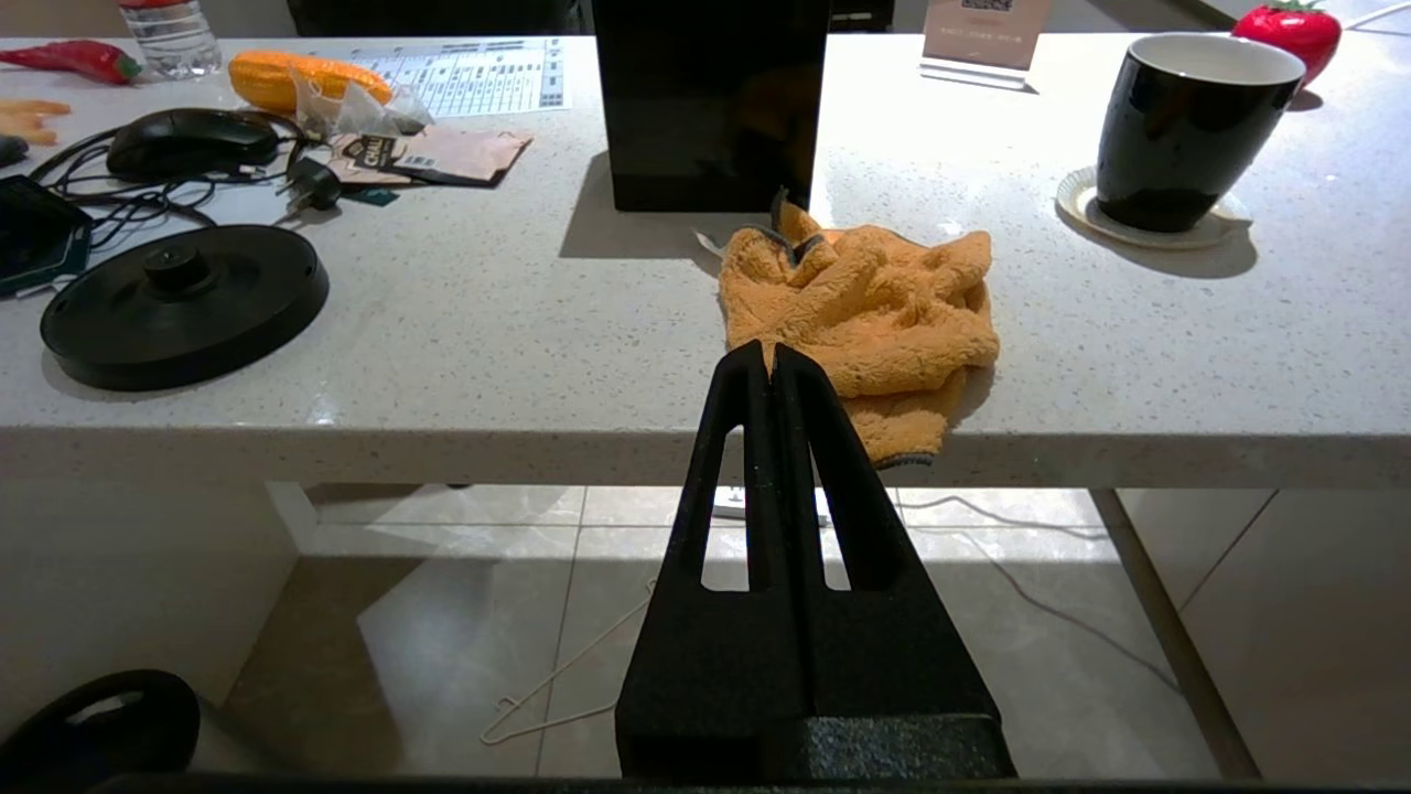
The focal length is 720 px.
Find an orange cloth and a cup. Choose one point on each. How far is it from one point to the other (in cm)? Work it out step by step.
Orange cloth: pixel (871, 315), depth ≈ 37.6 cm
Cup: pixel (1189, 126), depth ≈ 41.2 cm
Offset across the image ≈ 22.3 cm
Depth offset = 41.2 - 37.6 = 3.6 cm
Straight-line distance = sqrt(offset across the image^2 + depth offset^2) = sqrt(22.3^2 + 3.6^2) = 22.6 cm
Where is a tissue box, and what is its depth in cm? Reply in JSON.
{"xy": [711, 100], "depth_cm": 44.0}
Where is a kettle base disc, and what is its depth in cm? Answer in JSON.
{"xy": [182, 303], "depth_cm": 38.1}
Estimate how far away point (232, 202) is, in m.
0.502
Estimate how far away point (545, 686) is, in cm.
120.8
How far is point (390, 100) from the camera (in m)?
0.612
